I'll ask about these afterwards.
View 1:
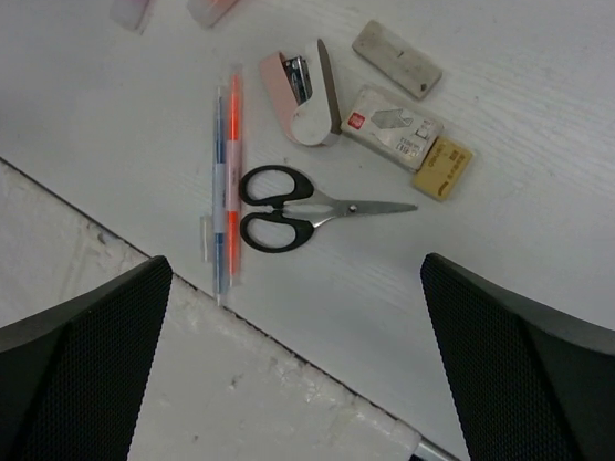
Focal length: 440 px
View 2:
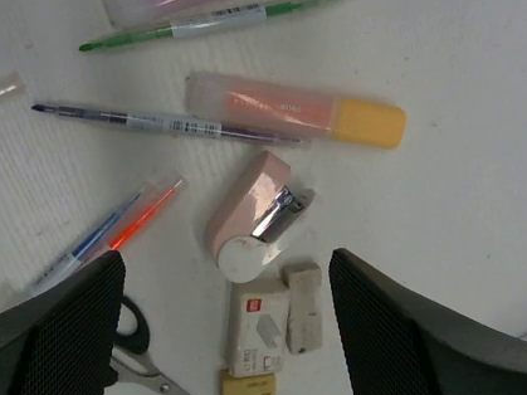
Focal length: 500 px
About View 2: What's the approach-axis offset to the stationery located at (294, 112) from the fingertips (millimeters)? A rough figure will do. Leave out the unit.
112

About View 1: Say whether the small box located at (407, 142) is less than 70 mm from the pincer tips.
no

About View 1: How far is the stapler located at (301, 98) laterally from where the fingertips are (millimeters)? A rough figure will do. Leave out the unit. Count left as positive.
-2

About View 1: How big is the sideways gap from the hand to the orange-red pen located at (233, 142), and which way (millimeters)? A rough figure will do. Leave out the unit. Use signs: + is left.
44

